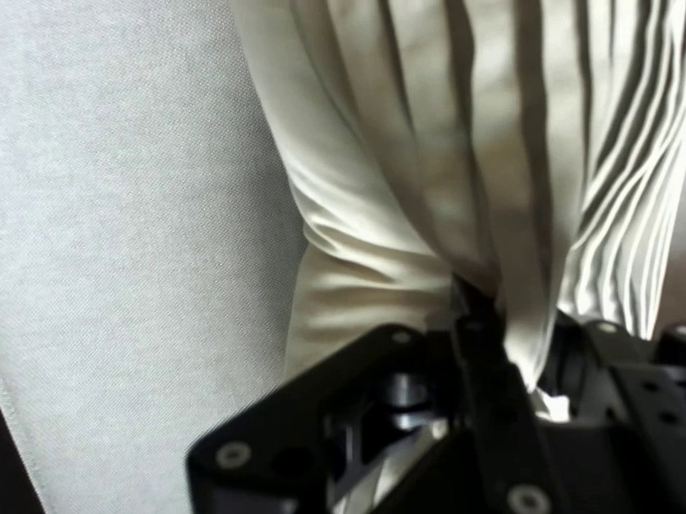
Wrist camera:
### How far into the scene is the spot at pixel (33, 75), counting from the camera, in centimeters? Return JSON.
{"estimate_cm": 28.6}

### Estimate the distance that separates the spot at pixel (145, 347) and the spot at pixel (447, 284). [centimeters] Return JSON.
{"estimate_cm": 22.0}

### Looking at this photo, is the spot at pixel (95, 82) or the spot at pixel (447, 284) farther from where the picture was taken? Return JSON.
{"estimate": "spot at pixel (95, 82)"}

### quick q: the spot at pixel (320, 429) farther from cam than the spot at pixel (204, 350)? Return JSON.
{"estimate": false}

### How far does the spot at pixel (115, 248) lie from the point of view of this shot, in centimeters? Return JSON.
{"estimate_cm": 30.4}

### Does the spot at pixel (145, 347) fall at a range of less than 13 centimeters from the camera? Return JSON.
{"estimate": false}

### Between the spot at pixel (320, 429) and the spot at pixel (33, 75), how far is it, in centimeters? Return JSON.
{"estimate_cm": 27.7}

